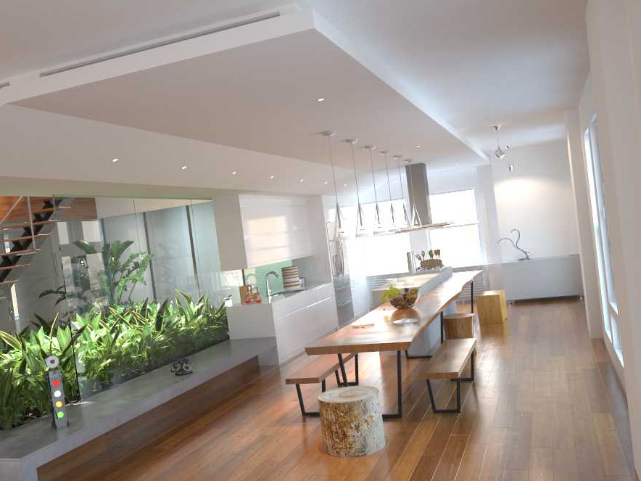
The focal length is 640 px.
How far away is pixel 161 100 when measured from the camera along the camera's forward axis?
3.86 metres

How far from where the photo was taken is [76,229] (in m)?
6.01

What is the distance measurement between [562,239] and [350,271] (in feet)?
12.3

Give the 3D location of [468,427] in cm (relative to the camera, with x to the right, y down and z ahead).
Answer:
(113, 144, 494)

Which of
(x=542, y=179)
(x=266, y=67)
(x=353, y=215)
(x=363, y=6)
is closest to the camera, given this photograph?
(x=363, y=6)

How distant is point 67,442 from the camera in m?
4.65

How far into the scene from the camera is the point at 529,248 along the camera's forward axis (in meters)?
11.6

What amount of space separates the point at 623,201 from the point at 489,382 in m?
3.39

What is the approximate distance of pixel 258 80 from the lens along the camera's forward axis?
145 inches

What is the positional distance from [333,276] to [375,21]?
24.5 feet

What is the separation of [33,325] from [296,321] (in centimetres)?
354

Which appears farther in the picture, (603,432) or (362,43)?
(603,432)

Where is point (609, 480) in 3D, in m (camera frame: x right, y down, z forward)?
(1.67, 1.38, 3.71)

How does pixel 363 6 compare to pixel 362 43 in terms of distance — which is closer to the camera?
pixel 363 6

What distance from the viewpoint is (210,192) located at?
7645 millimetres

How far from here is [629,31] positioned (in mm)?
3095

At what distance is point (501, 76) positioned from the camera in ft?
17.3

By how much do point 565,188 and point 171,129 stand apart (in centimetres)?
847

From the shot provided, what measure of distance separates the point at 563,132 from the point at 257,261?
5.10 meters

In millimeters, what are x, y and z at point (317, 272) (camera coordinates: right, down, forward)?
(-56, 535, 10745)

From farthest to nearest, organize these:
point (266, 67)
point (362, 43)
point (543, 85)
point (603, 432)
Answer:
point (543, 85)
point (603, 432)
point (362, 43)
point (266, 67)

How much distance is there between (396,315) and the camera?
6535 mm
